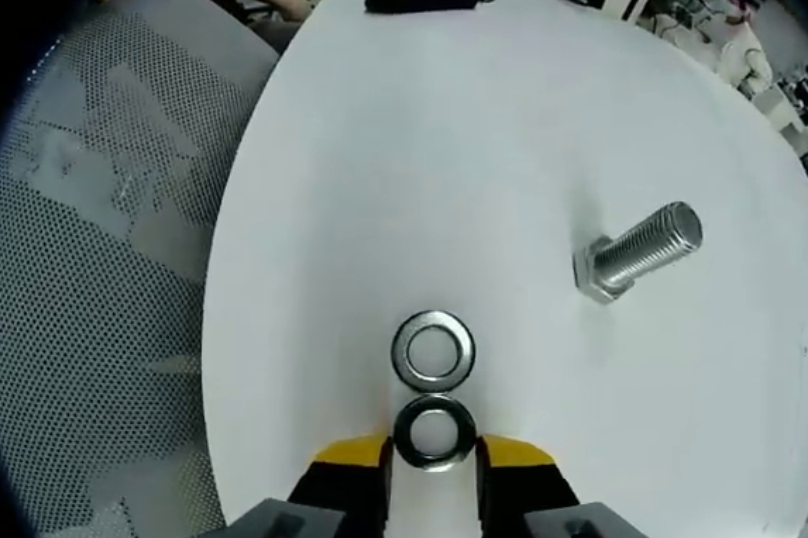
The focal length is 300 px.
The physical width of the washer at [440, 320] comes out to 1.4 inches.
